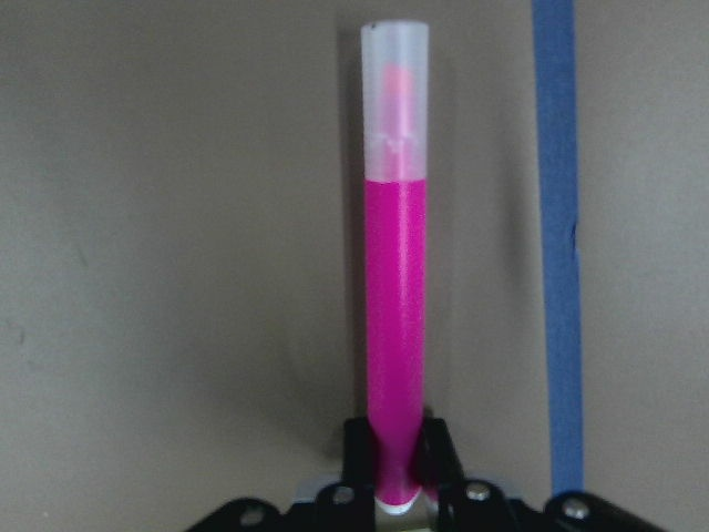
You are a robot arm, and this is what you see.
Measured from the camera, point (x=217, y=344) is 6.0 in away.
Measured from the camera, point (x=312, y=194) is 5.5 in away.
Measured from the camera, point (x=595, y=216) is 5.4 in away.
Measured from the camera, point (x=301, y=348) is 6.0 in away.
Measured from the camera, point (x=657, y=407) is 6.1 in away.
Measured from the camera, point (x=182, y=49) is 5.1 in away.
